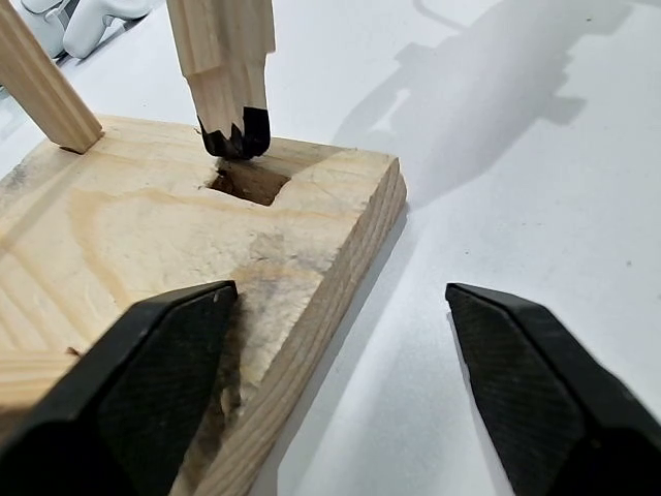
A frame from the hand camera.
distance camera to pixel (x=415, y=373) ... 9.8cm
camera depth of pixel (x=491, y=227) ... 11.8cm
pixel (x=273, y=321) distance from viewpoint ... 8.9cm
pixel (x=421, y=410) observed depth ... 9.2cm
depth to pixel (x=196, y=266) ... 10.8cm
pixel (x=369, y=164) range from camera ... 11.1cm
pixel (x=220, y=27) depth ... 10.4cm
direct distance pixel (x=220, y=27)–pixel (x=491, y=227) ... 11.7cm
